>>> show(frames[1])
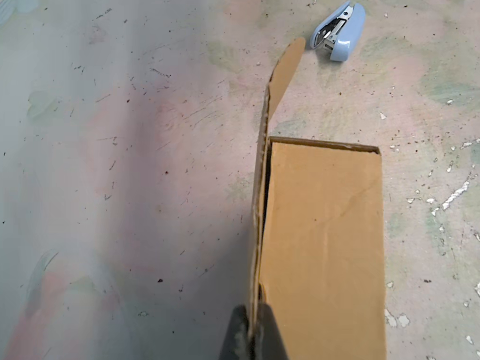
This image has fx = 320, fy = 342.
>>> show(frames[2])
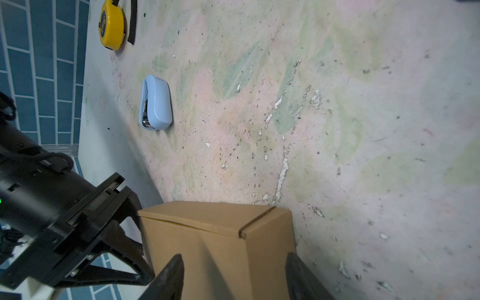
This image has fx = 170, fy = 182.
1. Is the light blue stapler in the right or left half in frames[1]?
right
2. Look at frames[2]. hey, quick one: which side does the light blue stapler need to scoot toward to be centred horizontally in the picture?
right
